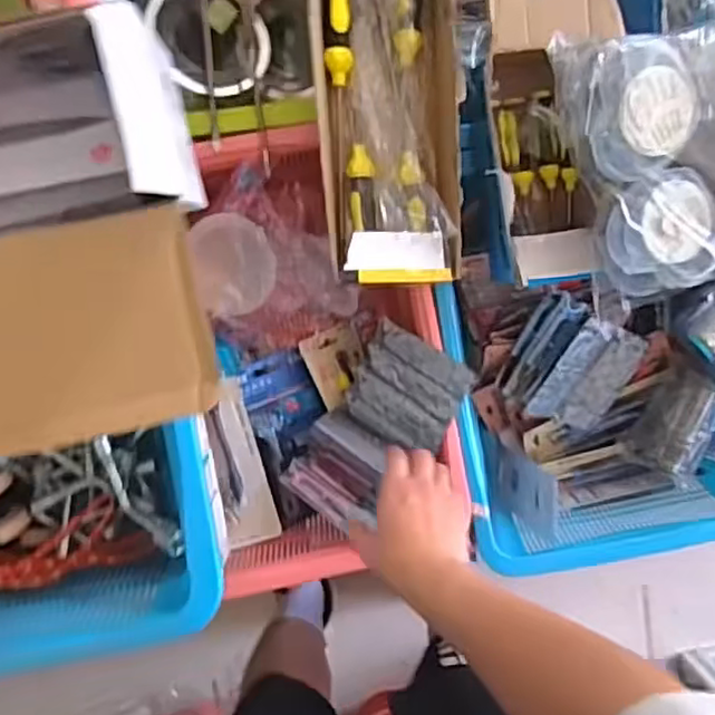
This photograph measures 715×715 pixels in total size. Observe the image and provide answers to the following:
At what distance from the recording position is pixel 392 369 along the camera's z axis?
734mm

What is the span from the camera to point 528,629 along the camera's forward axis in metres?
0.447

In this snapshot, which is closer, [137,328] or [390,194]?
[137,328]

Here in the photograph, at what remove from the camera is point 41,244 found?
17.17 inches

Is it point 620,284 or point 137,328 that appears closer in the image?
point 137,328

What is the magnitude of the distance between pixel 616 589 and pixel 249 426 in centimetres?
86.4

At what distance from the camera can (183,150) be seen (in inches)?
18.73

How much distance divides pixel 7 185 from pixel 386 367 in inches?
15.57

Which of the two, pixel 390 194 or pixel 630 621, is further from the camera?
pixel 630 621

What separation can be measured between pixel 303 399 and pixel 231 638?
674 mm

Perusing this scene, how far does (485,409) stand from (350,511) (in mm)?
187

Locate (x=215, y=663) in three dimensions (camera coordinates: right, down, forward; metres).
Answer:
(-0.243, 0.533, 1.260)

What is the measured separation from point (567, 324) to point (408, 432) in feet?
0.631

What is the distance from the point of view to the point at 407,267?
0.635 metres

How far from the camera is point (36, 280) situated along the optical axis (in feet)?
1.430

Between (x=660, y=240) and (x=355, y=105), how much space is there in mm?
301

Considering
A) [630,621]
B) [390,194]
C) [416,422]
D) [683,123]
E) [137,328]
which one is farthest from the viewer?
[630,621]

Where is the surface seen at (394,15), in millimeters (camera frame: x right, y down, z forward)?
(35, -309, 667)

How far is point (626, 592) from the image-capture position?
50.57 inches

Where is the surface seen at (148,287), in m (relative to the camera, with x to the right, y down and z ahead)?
(-0.119, -0.040, 0.429)

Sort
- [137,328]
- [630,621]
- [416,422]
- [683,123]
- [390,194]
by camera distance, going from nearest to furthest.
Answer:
[137,328]
[683,123]
[390,194]
[416,422]
[630,621]

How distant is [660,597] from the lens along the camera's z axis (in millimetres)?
1310

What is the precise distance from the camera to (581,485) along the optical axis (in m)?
0.790
